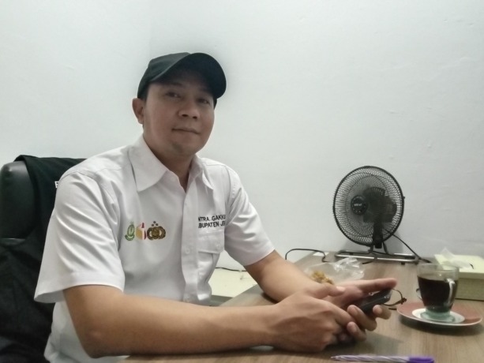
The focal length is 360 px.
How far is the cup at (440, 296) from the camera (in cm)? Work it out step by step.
Opposite edges: (437, 264), (437, 320)
True size ≈ 10.5 cm
Size in pixels = 320 - 264 = 56 px
Distance = focal length × true size / size in pixels = 360 × 10.5 / 56 = 67.5 cm
